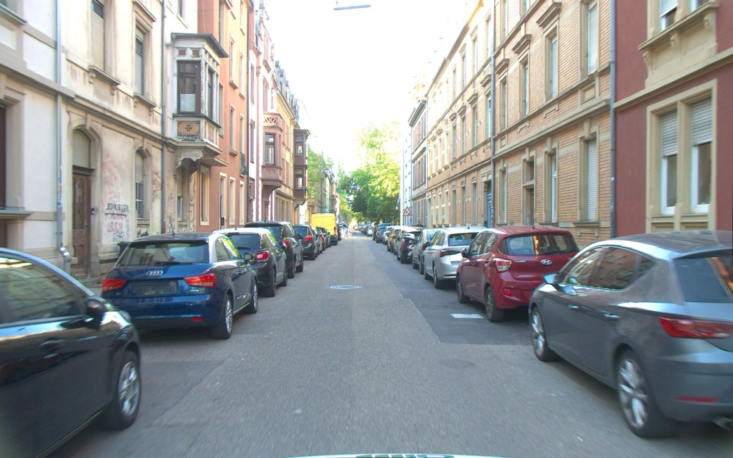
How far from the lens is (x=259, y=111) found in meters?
38.6

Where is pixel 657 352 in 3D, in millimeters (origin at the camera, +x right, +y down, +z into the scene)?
(2028, 865, 4383)

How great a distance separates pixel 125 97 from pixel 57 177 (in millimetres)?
4389

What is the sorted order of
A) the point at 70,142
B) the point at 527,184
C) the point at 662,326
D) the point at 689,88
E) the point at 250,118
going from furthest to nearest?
the point at 250,118 → the point at 527,184 → the point at 70,142 → the point at 689,88 → the point at 662,326

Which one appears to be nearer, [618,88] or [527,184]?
[618,88]

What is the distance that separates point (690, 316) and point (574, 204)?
13053 millimetres

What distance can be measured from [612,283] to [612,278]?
0.16 ft

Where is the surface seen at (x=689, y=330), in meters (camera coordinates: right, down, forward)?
(2.18, 0.69, 4.24)

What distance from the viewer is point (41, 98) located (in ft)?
39.2

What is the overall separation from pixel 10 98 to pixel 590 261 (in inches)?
395

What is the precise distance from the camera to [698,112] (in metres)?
11.1

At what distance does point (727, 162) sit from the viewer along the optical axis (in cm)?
991

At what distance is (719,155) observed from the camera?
33.2 feet

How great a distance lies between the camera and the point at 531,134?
67.9 ft

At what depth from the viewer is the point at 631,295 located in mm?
4990

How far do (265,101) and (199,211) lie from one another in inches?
740

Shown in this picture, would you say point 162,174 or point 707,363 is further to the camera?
point 162,174

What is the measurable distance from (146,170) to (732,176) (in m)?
15.1

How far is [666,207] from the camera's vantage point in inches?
485

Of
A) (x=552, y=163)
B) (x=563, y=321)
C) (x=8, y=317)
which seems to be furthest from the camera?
(x=552, y=163)

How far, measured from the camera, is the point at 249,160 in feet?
118

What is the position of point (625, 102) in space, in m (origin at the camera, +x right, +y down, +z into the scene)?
(5.49, -2.54, 13.39)

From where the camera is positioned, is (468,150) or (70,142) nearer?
(70,142)
